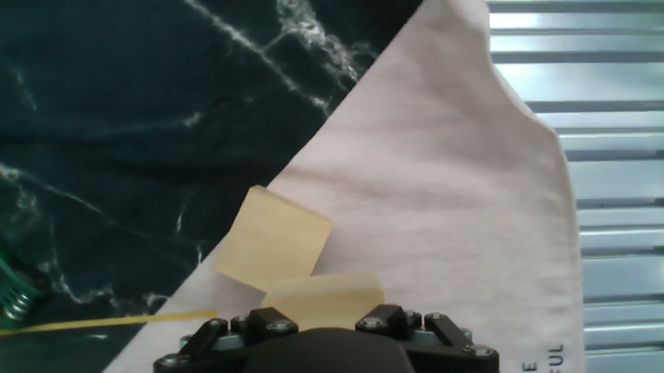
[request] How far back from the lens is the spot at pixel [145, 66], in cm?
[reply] 35.2 centimeters
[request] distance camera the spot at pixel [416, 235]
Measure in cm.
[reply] 37.0 centimeters
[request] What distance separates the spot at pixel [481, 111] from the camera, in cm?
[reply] 36.7 centimeters
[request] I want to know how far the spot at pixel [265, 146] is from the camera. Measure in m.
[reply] 0.359 meters
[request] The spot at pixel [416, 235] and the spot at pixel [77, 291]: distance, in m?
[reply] 0.260 meters
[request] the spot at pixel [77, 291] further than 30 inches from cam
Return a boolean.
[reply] False
